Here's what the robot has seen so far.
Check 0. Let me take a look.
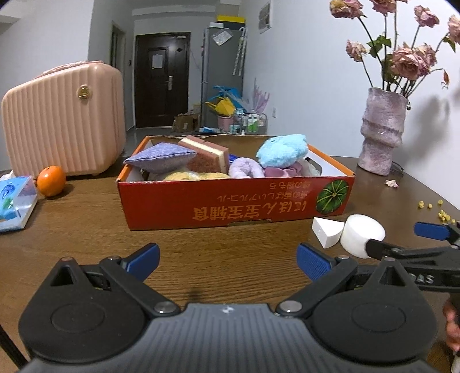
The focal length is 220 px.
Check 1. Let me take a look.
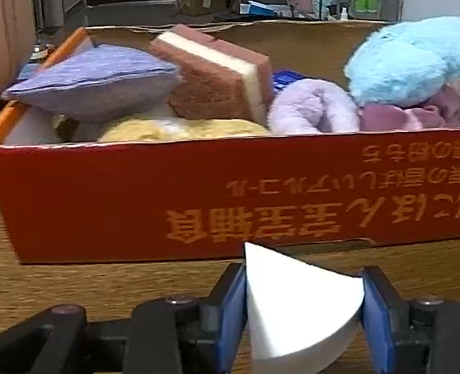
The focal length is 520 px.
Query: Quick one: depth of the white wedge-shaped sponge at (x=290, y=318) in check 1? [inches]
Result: 5.1 inches.
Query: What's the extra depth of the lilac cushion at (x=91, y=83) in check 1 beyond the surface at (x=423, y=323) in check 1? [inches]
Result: About 6.4 inches.
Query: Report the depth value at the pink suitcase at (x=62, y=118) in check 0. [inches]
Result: Estimated at 12.2 inches.
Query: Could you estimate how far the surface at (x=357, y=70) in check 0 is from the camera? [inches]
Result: Close to 30.0 inches.
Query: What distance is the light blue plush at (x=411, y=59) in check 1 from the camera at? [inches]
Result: The depth is 11.3 inches.
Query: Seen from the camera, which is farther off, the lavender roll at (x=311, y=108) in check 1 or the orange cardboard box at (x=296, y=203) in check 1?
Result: The lavender roll is more distant.
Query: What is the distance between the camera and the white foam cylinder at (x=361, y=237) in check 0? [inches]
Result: About 8.9 inches.
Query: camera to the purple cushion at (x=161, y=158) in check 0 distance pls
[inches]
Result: Around 10.5 inches.
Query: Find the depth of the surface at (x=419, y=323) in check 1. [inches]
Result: The camera is 4.0 inches from the surface at (x=419, y=323) in check 1.
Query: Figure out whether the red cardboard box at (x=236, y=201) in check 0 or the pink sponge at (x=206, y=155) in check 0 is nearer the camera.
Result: The red cardboard box sits closer.
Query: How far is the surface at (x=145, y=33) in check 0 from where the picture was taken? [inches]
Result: 132.5 inches, roughly.
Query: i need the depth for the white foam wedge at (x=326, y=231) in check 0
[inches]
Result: Somewhere near 9.7 inches.
